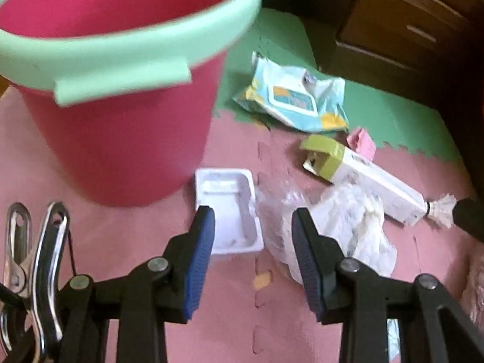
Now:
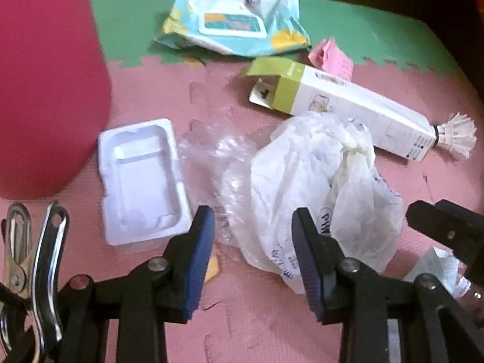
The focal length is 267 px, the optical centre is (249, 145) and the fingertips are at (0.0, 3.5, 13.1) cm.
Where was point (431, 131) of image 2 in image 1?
[424, 206]
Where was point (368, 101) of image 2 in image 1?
[383, 180]
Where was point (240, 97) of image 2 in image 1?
[294, 162]
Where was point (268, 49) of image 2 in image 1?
[318, 127]
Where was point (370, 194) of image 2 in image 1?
[378, 243]
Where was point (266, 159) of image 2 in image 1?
[318, 212]
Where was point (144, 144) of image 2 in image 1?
[226, 184]
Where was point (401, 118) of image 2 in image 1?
[404, 194]
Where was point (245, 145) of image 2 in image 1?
[303, 199]
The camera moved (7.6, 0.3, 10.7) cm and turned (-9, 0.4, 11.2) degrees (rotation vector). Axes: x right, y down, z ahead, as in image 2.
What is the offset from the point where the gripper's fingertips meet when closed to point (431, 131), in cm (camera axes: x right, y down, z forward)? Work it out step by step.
Same point in image 1: (424, 206)
Lens distortion: too large to triangulate
Depth ≈ 24.9 cm
Right of the camera ≈ 20.4 cm
Down from the camera ≈ -1.5 cm
From the fingertips = (right, down, depth) − fingertips = (20.4, -1.5, 24.9) − (0.0, 3.5, 13.1) = (20.4, -5.0, 11.8) cm
Between the fingers? no
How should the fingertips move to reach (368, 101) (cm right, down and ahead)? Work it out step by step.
Same point in image 1: (383, 180)
Lens distortion: too large to triangulate
Depth ≈ 26.1 cm
Right of the camera ≈ 12.6 cm
Down from the camera ≈ -4.6 cm
From the fingertips = (right, down, depth) − fingertips = (12.6, -4.6, 26.1) − (0.0, 3.5, 13.1) = (12.6, -8.1, 13.0) cm
Between the fingers? no
